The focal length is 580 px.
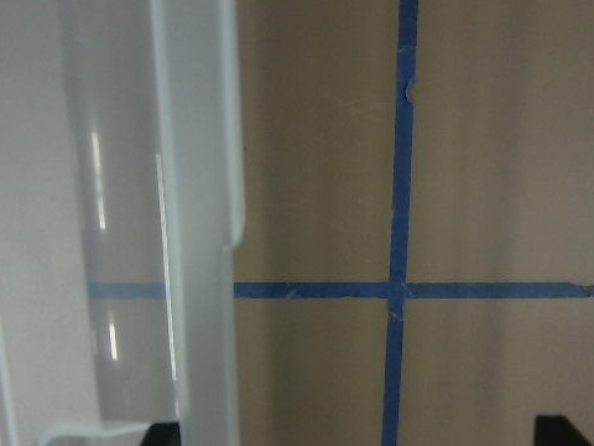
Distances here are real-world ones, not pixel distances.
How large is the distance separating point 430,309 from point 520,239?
0.217ft

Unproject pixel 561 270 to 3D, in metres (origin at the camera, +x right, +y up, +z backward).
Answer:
(0.156, -0.028, -0.335)

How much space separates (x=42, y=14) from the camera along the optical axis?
0.30 m

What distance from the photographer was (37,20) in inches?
11.83

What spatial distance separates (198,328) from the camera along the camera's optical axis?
13.55 inches

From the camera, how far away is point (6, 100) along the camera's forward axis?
31.1 centimetres

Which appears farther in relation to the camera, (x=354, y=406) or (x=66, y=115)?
(x=354, y=406)

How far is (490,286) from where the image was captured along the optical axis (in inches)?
13.29

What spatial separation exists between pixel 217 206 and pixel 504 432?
0.23m

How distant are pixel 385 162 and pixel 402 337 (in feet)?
0.35

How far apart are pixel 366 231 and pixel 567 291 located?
0.13 metres

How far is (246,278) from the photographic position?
1.104 feet

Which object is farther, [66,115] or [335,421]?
[335,421]

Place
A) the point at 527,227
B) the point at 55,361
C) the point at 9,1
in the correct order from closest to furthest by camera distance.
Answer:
the point at 9,1, the point at 527,227, the point at 55,361

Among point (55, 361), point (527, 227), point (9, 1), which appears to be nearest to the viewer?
point (9, 1)

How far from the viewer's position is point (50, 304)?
34.0 centimetres

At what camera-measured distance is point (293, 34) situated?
0.30 meters

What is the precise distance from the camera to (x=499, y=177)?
0.32 metres

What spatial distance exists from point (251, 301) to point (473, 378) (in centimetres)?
14.5

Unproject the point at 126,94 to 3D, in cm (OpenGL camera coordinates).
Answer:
(-9.1, 6.8, -31.0)

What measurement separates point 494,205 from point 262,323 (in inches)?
5.96

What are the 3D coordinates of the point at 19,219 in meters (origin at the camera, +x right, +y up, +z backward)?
(-0.156, 0.002, -0.327)
